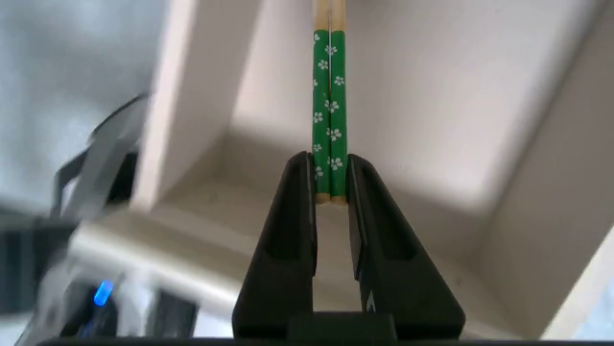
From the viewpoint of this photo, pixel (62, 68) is 790 mm away.
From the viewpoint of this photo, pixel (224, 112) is 357 mm away.
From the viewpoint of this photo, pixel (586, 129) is 254 mm away.
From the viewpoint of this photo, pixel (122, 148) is 595 mm away.
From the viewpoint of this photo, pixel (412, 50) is 338 mm away.
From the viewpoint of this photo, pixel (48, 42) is 781 mm away.
